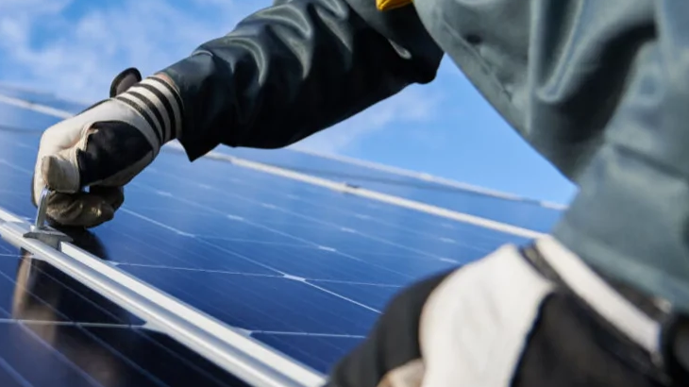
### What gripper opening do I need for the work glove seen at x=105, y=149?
9cm

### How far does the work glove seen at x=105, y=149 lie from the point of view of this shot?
171cm

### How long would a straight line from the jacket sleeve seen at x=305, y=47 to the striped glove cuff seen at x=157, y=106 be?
18cm

